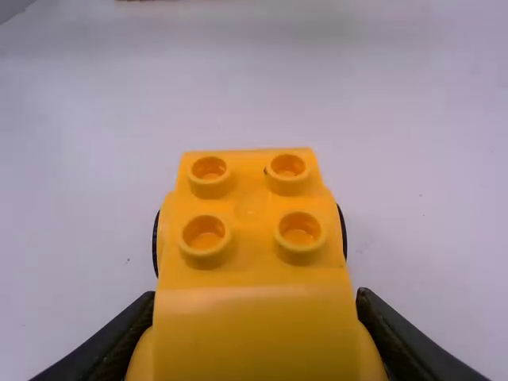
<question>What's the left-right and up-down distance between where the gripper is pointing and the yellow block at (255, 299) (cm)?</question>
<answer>0.0cm to the left and 3.3cm up.</answer>
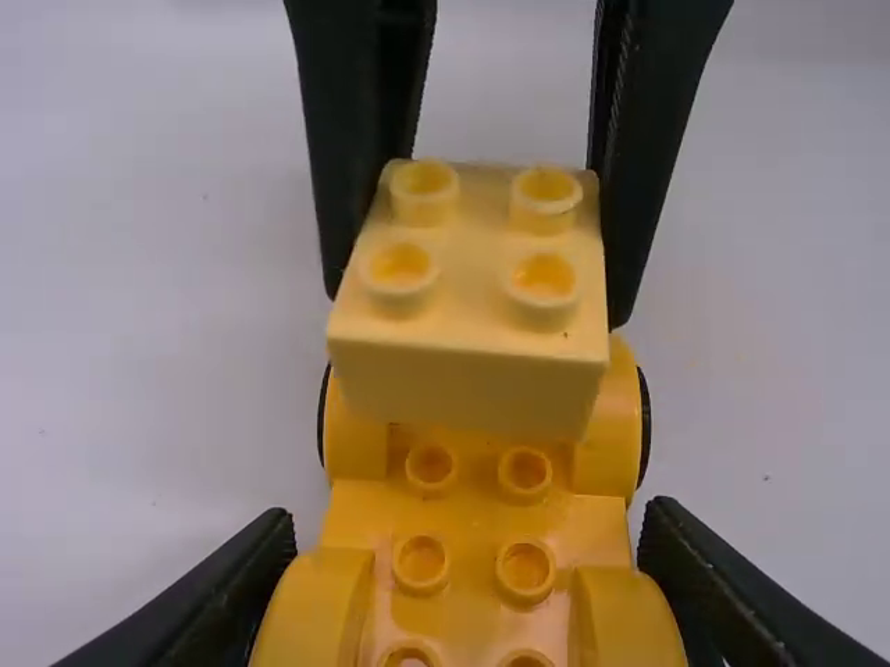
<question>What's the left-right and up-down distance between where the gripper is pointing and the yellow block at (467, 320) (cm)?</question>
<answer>0.1cm to the right and 4.4cm up.</answer>
